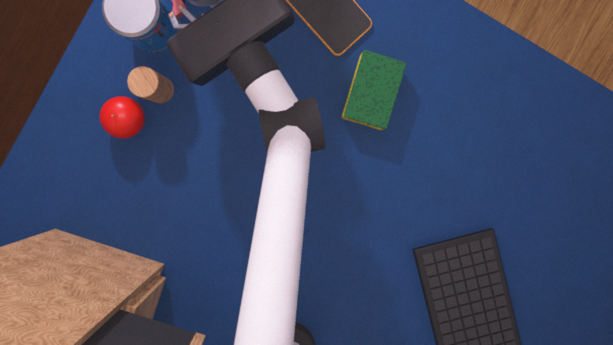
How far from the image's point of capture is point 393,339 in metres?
0.737

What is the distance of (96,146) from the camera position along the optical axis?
70.8 cm

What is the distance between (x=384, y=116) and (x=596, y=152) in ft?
1.159

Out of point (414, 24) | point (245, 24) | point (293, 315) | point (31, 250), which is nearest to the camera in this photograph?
point (293, 315)

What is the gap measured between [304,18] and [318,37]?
0.117 ft

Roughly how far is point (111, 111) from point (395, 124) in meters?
0.420

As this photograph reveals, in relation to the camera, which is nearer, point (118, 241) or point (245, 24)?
point (245, 24)

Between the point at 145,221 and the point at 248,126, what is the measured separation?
0.719 ft

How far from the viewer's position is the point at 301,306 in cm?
73.0

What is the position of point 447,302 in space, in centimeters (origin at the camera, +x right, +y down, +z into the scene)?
(22.0, 20.3, 71.8)

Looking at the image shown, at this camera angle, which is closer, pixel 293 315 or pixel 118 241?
pixel 293 315

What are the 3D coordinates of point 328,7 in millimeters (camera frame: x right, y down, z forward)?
(34, -250, 698)

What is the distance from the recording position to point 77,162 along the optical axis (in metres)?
0.708

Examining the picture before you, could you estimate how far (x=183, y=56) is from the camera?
0.559 m

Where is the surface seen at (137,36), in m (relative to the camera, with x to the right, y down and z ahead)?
(-0.221, -0.177, 0.598)

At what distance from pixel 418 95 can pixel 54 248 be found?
575 mm

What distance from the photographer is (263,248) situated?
16.97 inches

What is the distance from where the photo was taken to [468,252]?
715 millimetres

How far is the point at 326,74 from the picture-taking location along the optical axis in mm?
712

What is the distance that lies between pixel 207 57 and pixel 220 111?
0.162m

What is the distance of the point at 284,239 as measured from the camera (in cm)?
43.7

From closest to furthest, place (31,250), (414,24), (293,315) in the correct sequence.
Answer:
(293,315) < (31,250) < (414,24)
